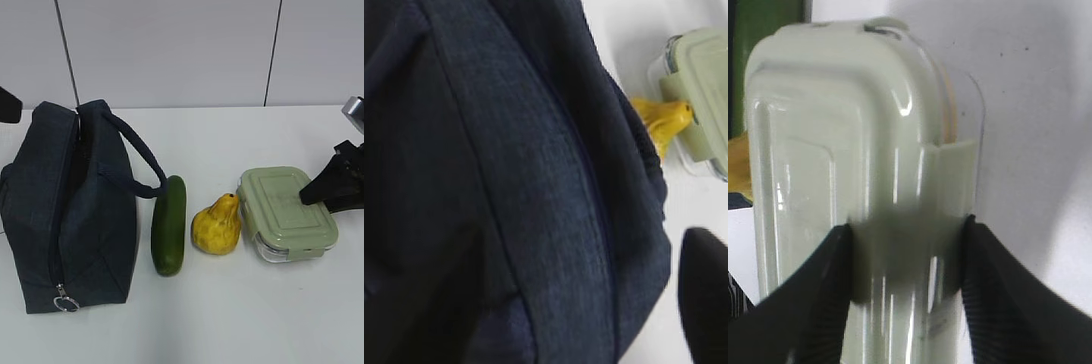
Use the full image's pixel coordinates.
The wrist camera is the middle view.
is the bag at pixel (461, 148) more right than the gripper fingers no
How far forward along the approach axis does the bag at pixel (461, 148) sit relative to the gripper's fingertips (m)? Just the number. 0.061
